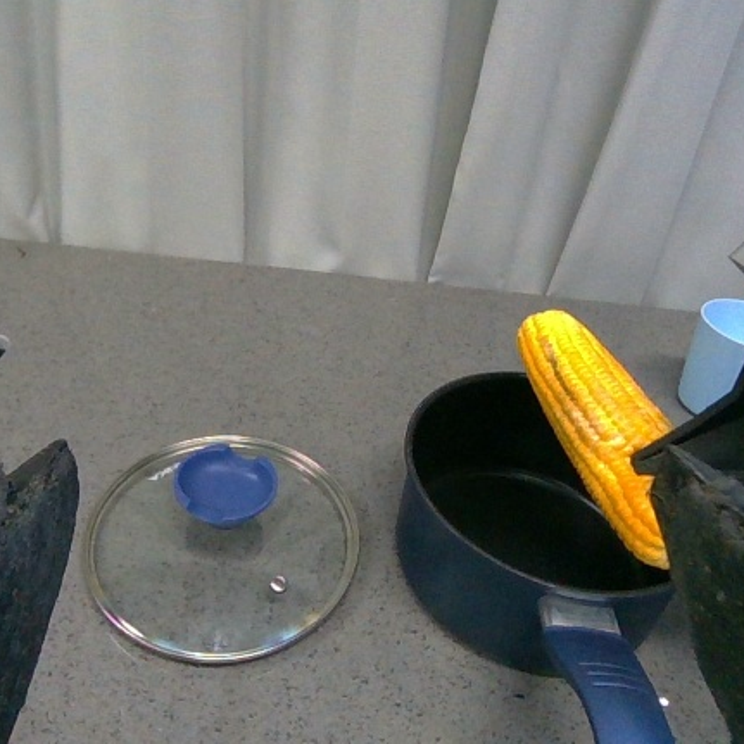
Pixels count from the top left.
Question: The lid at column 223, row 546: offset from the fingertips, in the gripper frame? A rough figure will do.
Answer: You'd move 0.05 meters to the left, 0.26 meters down and 0.23 meters forward.

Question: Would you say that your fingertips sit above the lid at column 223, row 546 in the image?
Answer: Yes.

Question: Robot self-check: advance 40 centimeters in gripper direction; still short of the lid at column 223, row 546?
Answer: no

